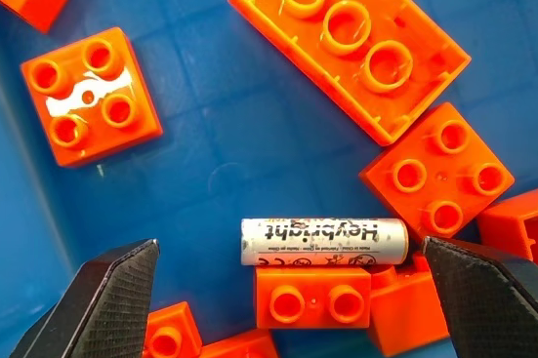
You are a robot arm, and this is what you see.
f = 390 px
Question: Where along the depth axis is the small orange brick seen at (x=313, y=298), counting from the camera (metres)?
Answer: 0.113 metres

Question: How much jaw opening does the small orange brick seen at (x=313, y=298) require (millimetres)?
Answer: 18 millimetres

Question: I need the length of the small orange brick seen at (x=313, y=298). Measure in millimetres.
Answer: 34 millimetres

